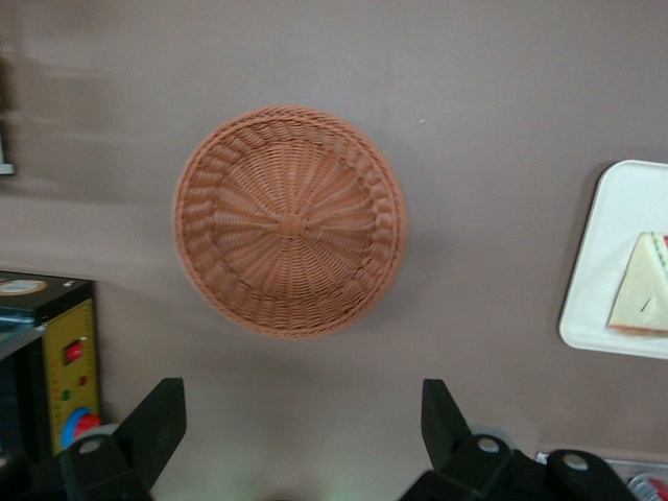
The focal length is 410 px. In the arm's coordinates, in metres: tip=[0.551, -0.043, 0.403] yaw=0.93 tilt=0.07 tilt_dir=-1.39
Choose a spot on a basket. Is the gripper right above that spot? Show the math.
Basket: at (290, 219)
Where the gripper would land: (339, 232)
Offset right in the picture ≈ -0.065 m
Offset up in the picture ≈ 0.018 m
Picture right, in the arm's axes = (cos(yaw), sin(yaw)) = (cos(0.93), sin(0.93)) = (0.598, 0.802)
Picture up, in the arm's axes = (-sin(yaw), cos(yaw)) = (-0.802, 0.598)
Move = offset right × picture right + offset up × picture up = -0.065 × (0.598, 0.802) + 0.018 × (-0.802, 0.598) = (-0.053, -0.041) m
Target = tip + move = (0.551, -0.043) + (-0.053, -0.041) = (0.498, -0.084) m
Length of the move = √((-0.053)² + (-0.041)²) = 0.067 m
Lined up (within 0.02 m)? 0.067 ≥ 0.02, so no
